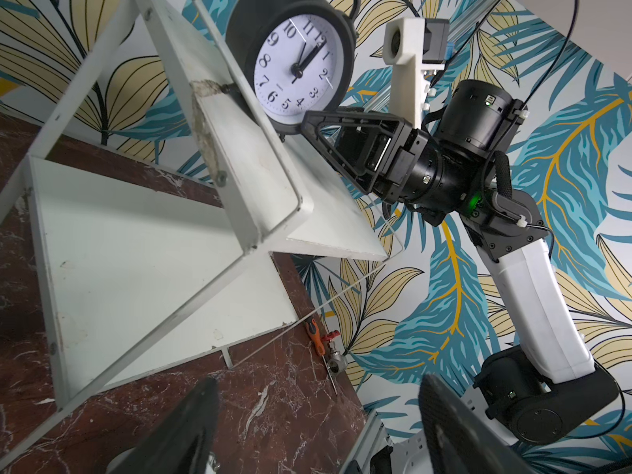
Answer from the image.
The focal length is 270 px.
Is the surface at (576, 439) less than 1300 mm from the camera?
Yes.

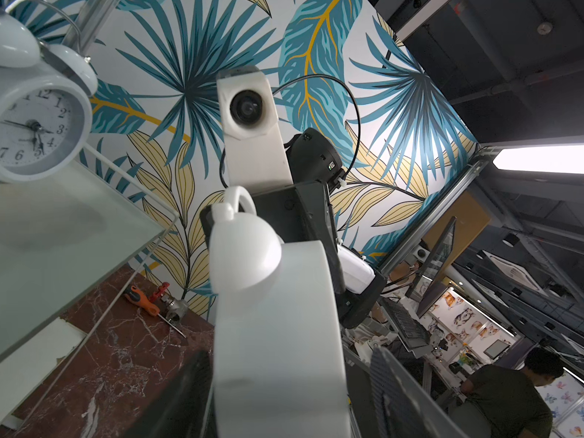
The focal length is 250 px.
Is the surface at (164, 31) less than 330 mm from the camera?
No.

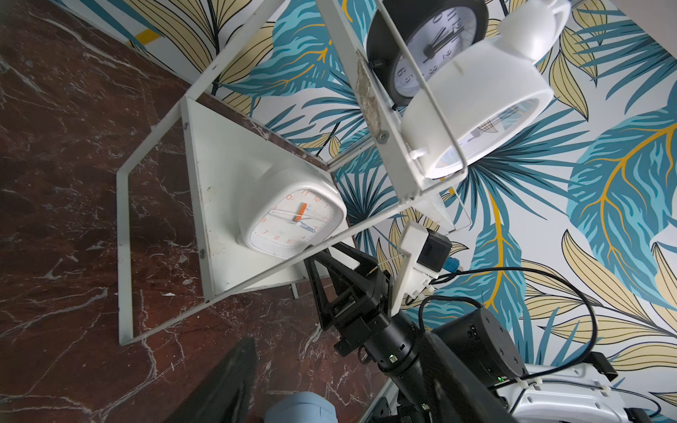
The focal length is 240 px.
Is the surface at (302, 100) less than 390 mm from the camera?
No.

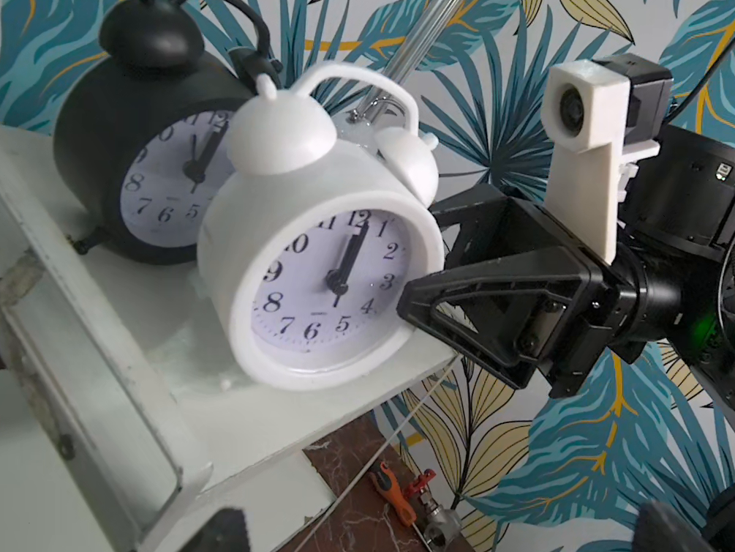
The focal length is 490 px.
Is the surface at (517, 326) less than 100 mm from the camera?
No.

